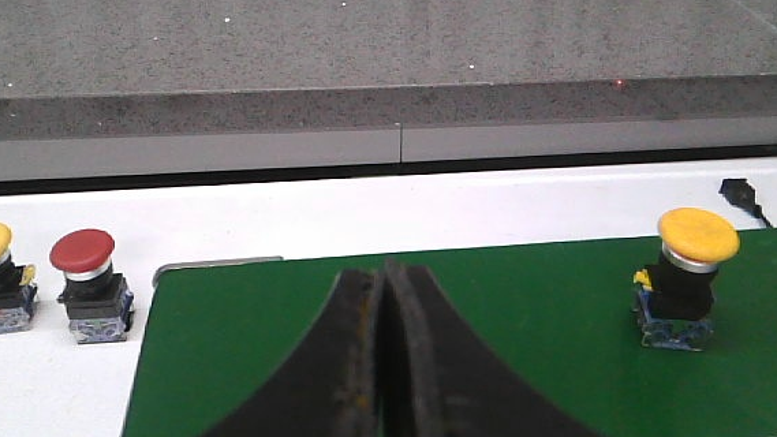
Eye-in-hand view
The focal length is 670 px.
Suppose the picture is shown in a mirror. Does the round yellow plastic push button @ (698, 235) then appear on the left?
Answer: yes
If this image were projected onto a thin screen and watched from behind the screen, would the red button @ (82, 250) appear to the right or left of the round yellow plastic push button @ (698, 235)?
Answer: right
